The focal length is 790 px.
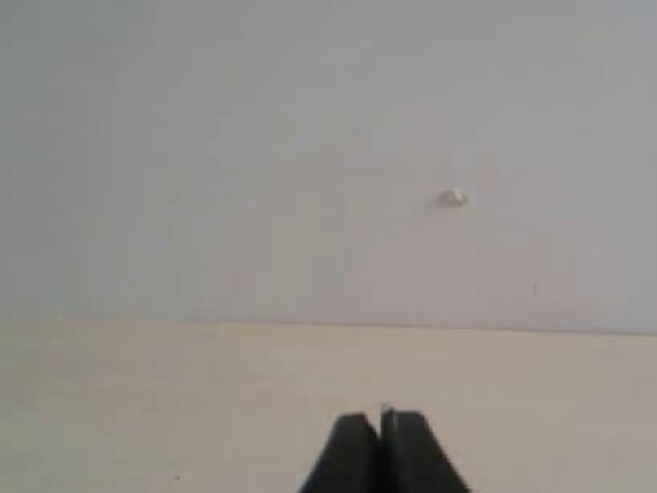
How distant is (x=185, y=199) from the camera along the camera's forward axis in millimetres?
672

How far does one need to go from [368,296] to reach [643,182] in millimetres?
256

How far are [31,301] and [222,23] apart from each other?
297 mm

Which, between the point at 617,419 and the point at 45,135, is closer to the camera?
the point at 617,419

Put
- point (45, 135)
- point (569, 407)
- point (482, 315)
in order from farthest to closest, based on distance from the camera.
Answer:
1. point (482, 315)
2. point (45, 135)
3. point (569, 407)

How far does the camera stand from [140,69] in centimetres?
63.0

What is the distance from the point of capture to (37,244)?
2.256 feet

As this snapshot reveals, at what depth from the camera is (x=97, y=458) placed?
0.511 meters

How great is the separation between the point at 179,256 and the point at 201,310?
2.18 inches

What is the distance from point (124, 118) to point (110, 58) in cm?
4.7

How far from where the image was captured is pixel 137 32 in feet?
2.032

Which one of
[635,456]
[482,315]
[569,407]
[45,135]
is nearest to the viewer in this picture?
[635,456]

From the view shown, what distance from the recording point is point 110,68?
2.067 feet

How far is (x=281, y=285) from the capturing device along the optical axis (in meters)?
0.702

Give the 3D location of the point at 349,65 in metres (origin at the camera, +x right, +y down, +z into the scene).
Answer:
(0.017, -0.143, 0.627)

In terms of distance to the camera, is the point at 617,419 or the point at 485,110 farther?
the point at 485,110

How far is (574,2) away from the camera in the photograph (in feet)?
1.993

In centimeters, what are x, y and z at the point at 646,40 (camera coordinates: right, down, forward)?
(25.1, -16.2, 61.8)

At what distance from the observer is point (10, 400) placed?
575mm

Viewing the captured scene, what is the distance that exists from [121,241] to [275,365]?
0.174 m

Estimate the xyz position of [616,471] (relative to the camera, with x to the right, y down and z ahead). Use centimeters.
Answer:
(19.1, 15.0, 51.8)

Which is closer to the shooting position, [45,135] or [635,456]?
[635,456]

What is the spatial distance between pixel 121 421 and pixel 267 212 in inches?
8.40
